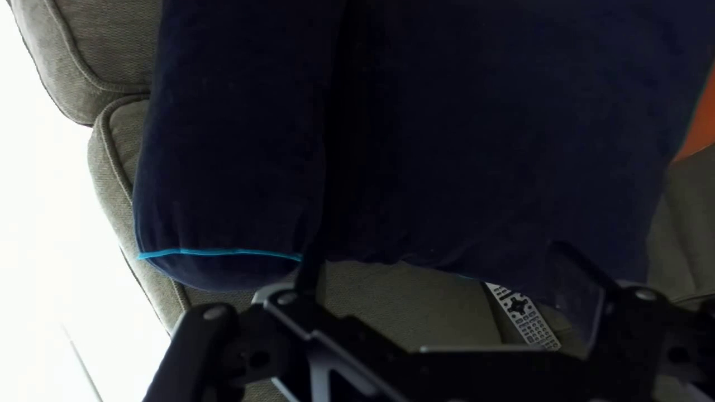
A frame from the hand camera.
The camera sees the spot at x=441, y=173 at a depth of 39 centimetres.
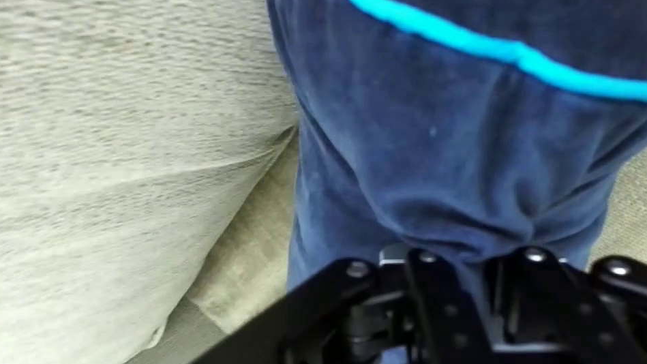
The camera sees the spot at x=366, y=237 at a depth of 15 centimetres.
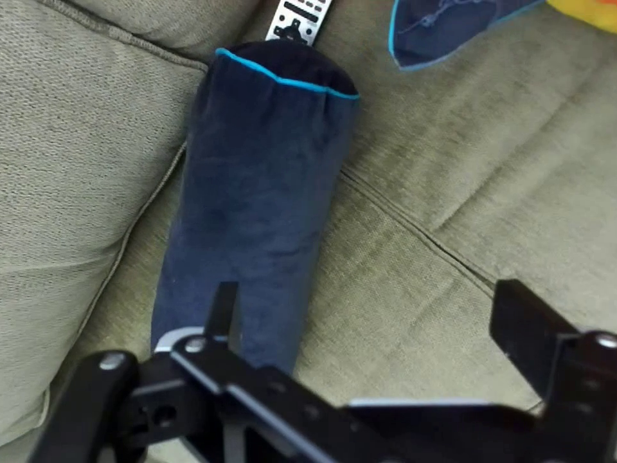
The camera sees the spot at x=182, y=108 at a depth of 50 centimetres.
